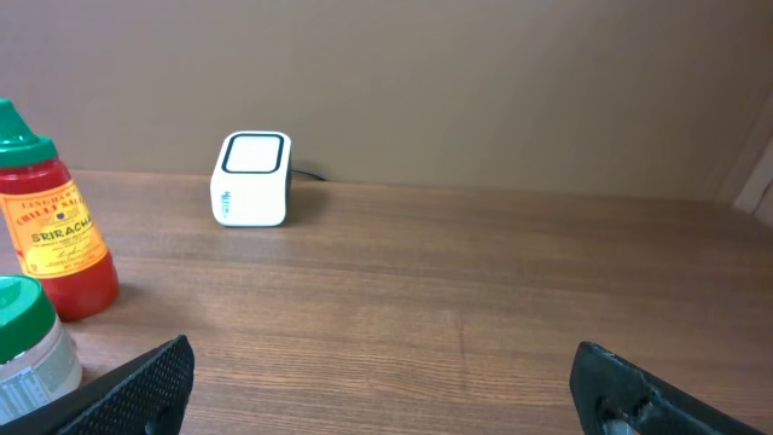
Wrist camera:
Query: Suppose a hand passes sideways just in front of the lens, blocking the bottle near <60, 247> earlier than the white scanner. From which side, right or left, did it enter?
Result: Left.
Query: Which way, right or left, should a helper shove the jar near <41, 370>, as seen by the camera, so the gap between it and the gripper grows?
Result: Left.
Query: From the wrist camera's view, which side of the white scanner faces away from the gripper: left or right?
Result: Left.
Query: If a crop mistakenly cut the jar out of the photo, which half was kept, right or left?
Result: Right.
Query: If the bottle near <60, 247> were pushed to the right in the image, would it end up nearer the photo's centre?
Result: Yes.
Query: Were the two exactly the same model, which would appear bigger in this gripper's view, the jar or the white scanner?
Result: The jar.
